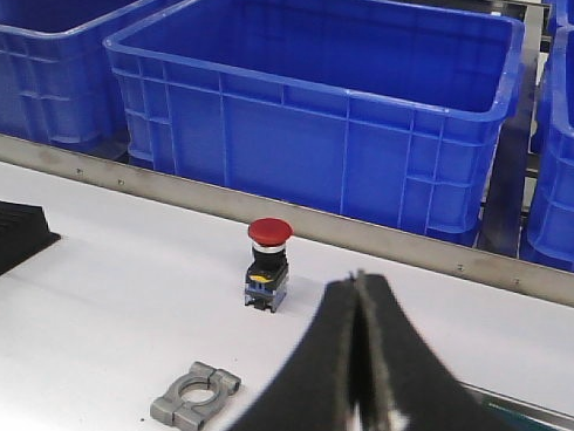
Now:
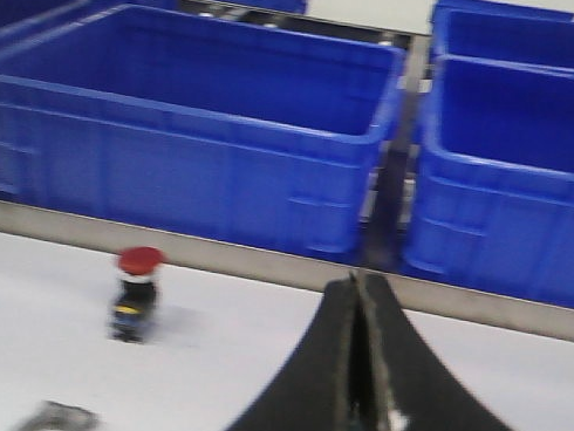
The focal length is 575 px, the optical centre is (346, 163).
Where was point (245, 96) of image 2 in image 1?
[357, 70]
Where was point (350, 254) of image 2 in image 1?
[471, 236]
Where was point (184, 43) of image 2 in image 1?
[299, 17]
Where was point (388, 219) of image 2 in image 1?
[508, 200]
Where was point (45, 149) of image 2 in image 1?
[176, 120]
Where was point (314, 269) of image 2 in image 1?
[434, 250]
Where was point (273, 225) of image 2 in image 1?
[392, 202]
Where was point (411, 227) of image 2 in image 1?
[538, 211]
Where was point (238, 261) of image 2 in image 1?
[355, 236]
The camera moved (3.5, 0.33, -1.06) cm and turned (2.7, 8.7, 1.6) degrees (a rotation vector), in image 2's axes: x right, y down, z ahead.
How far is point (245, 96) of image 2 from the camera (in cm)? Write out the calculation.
Match in image 1: (357, 70)
Lens distortion: small
Without the rotation = (357, 70) rotated by (-2.7, -8.7, -1.6) degrees = (267, 98)
Parallax in x = 267 - 245 = 22 px
Pixels from centre = 267 - 346 = -79 px
Depth = (focal length * move right - pixels from centre * move ahead) / parallax = (575 * 3.5 - (-79) * (-1.06)) / 22 = (2012.5 - 83.74) / 22 = 1928.76 / 22 = 87.7 cm
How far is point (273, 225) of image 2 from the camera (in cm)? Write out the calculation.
Match in image 1: (392, 202)
Lens distortion: small
Without the rotation = (392, 202) rotated by (-2.7, -8.7, -1.6) degrees = (306, 229)
Parallax in x = 306 - 273 = 33 px
Pixels from centre = 306 - 346 = -40 px
Depth = (focal length * move right - pixels from centre * move ahead) / parallax = (575 * 3.5 - (-40) * (-1.06)) / 33 = (2012.5 - 42.4) / 33 = 1970.1 / 33 = 59.7 cm
